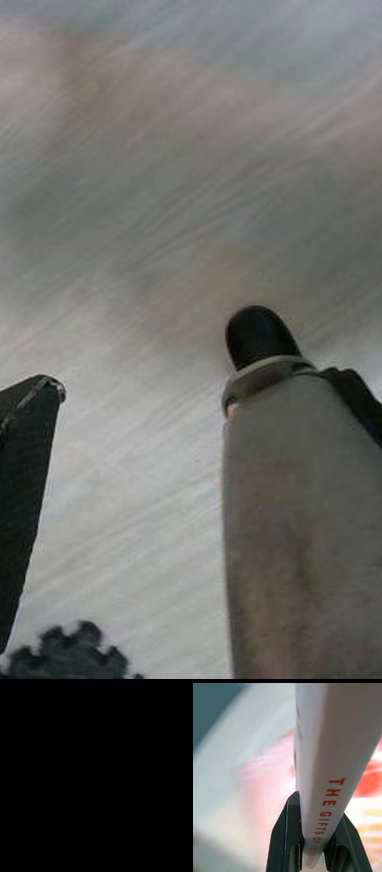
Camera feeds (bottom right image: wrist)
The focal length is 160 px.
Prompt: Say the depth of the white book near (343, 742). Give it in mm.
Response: 42 mm

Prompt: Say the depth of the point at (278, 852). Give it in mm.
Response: 62 mm

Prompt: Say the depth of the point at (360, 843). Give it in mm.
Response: 66 mm

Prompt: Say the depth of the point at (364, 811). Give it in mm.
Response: 231 mm

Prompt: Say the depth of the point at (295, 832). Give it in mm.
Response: 68 mm

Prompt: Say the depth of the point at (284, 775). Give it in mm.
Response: 302 mm

